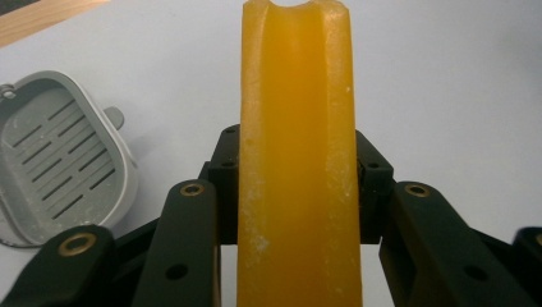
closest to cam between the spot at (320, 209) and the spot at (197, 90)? spot at (320, 209)
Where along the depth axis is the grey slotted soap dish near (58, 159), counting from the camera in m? 0.198
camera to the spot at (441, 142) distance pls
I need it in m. 0.266
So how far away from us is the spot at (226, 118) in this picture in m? 0.256
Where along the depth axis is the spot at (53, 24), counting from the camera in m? 0.291
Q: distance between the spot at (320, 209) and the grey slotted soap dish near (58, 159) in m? 0.212
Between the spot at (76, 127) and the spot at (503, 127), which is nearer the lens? spot at (76, 127)
